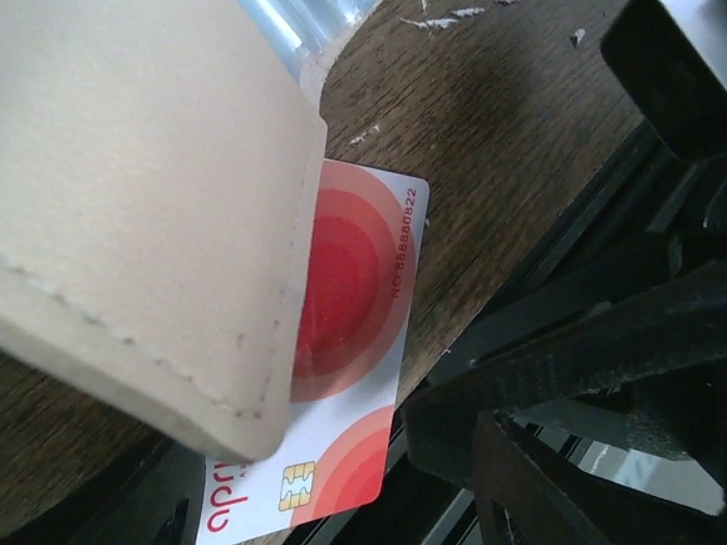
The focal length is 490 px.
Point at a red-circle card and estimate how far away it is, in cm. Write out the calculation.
Location: (325, 469)
Edges: (285, 528), (345, 164)
Size in the image = sqrt((345 - 285)^2 + (528 - 164)^2) = 369 px
Actual size: about 8.6 cm
Distance = focal length * actual size / size in the image = 490 * 8.6 / 369 = 11.4 cm
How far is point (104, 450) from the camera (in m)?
0.088
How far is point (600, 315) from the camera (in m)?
0.090
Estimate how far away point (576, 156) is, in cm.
16.4
